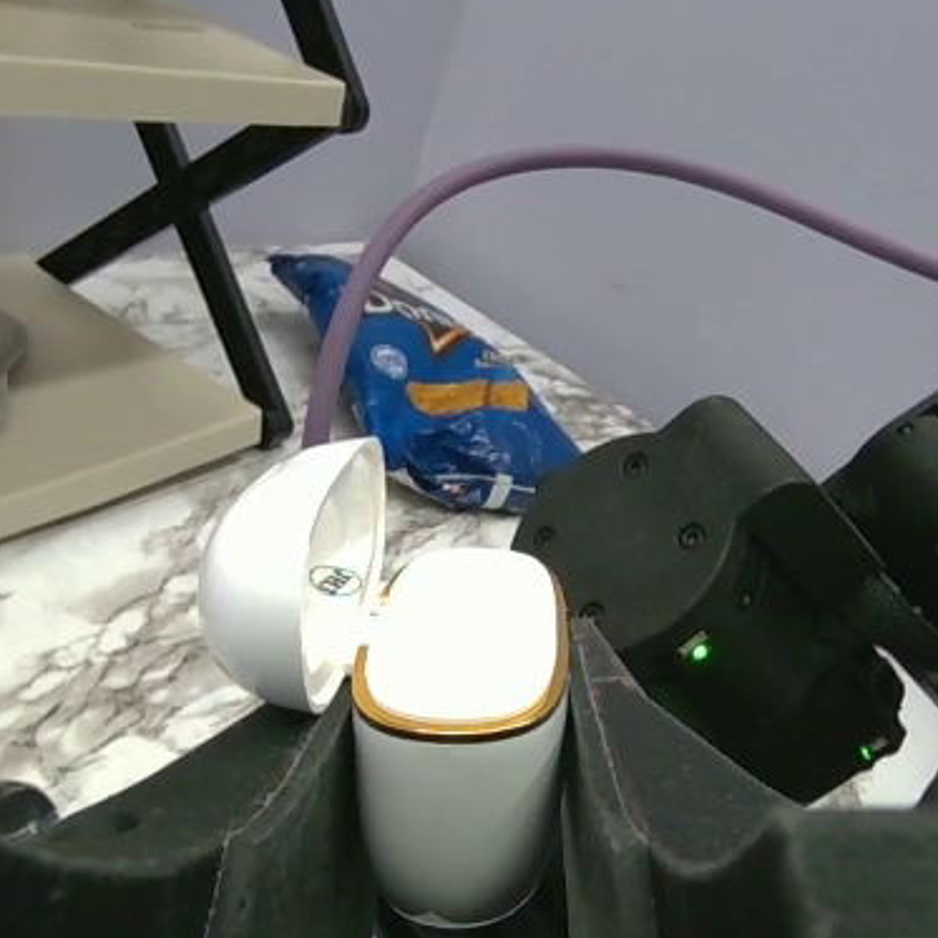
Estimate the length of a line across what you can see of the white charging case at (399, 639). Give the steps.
Real span ≈ 5.1 cm
Endpoints: (276, 465), (550, 851)
Span in pixels = √((550 − 276)² + (851 − 465)²) = 473 px
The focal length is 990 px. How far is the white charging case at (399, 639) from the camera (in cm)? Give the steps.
Distance = focal length × real span / span in pixels = 990 × 5.1 / 473 = 10.7 cm
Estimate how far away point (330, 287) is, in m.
0.726
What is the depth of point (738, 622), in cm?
20.6
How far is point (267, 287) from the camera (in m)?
0.834
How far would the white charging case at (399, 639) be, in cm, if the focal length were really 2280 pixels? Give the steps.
Distance = focal length × real span / span in pixels = 2280 × 5.1 / 473 = 24.6 cm
